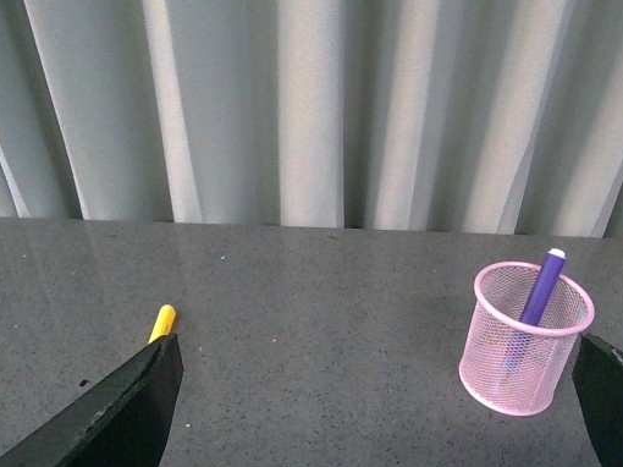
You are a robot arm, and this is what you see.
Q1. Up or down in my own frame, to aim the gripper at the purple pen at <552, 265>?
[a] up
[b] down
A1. b

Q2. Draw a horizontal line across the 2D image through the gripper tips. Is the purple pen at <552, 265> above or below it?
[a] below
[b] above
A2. b

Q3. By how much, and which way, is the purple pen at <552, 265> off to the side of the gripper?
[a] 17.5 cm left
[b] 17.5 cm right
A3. b

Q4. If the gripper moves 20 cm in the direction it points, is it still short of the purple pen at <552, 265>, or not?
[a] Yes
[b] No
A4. a

